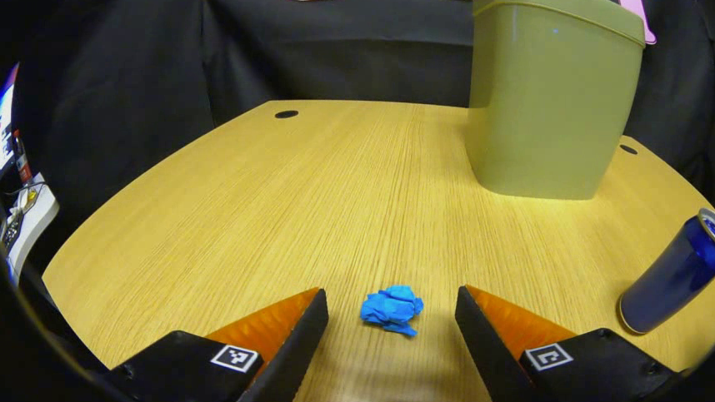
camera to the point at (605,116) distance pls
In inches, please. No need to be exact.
Maybe 7 inches.
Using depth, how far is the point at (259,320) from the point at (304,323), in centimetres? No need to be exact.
Approximately 2 centimetres.
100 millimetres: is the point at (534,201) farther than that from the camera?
yes
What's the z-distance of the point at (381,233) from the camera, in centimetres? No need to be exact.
Somewhere near 22 centimetres.
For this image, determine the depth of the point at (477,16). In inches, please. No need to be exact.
Looks like 9 inches.
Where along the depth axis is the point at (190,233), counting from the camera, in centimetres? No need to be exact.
It's 23 centimetres away.
